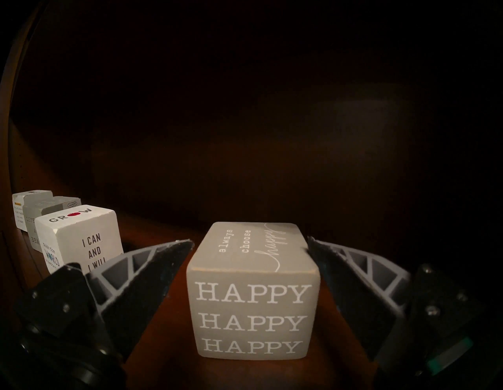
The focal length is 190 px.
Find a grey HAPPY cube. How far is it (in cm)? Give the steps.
Position in the image: (251, 305)
Edge pixels: (187, 290), (318, 292)
Size in pixels = √((318 - 187)² + (292 - 290)²) = 131 px
Real size ≈ 7.0 cm
Distance from the camera = focal length × real size / size in pixels = 190 × 7.0 / 131 = 10.2 cm
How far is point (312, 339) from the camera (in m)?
0.128
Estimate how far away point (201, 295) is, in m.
0.098
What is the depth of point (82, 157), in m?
0.559
